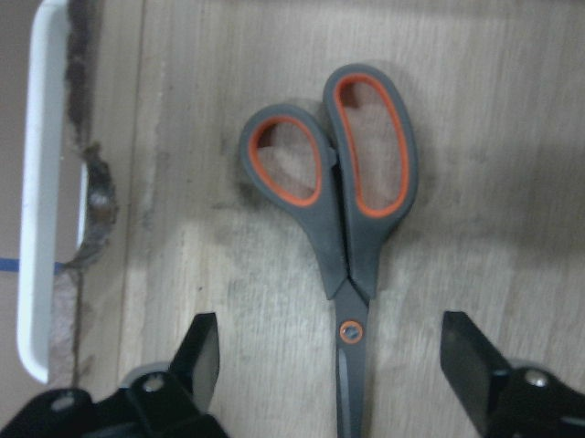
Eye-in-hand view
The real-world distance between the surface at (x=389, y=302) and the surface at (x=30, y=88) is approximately 18.2 cm.
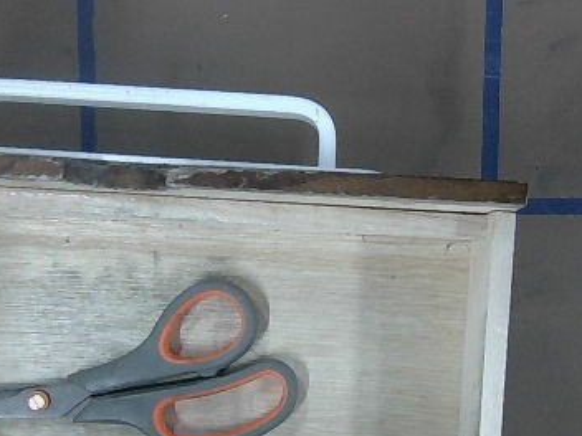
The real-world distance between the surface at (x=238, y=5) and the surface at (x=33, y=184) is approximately 21.0 cm.
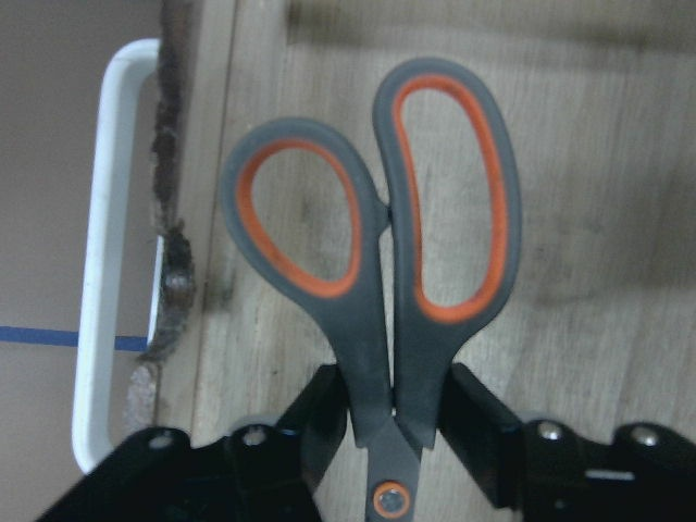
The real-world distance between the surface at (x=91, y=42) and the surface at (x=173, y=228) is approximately 23.7 cm.
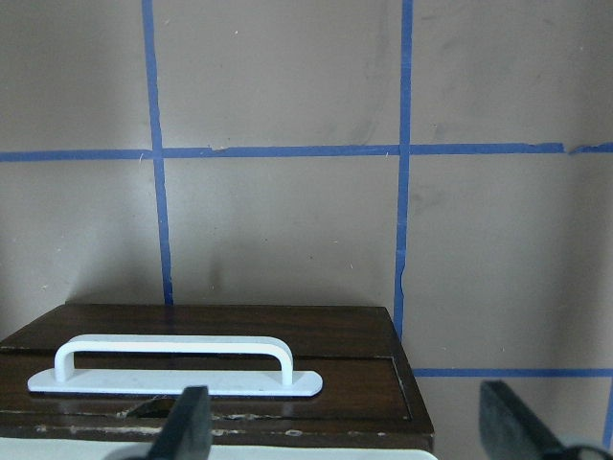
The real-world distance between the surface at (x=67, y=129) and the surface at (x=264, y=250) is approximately 23.2 cm.
